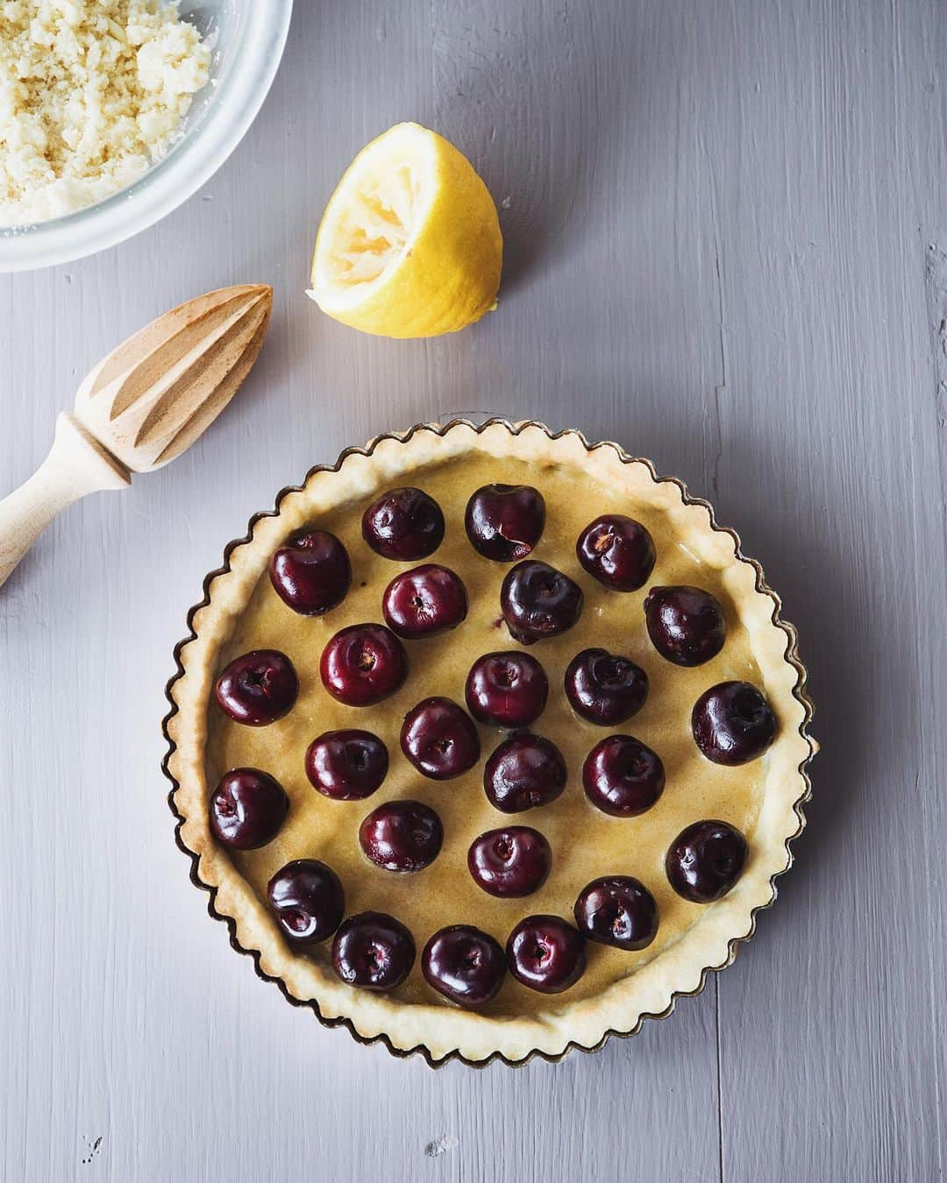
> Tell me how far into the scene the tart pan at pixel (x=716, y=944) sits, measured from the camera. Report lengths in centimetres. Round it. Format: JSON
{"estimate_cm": 53}
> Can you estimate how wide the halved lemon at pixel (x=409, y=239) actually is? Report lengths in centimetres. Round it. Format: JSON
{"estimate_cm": 6}
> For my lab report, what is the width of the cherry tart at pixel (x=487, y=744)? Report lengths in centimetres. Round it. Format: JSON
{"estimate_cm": 19}
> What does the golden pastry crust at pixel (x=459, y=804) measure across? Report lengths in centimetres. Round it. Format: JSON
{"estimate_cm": 20}
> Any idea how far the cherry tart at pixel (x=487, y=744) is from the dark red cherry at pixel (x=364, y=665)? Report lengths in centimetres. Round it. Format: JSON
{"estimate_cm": 5}
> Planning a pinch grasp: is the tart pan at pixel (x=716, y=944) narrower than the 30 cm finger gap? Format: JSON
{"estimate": true}
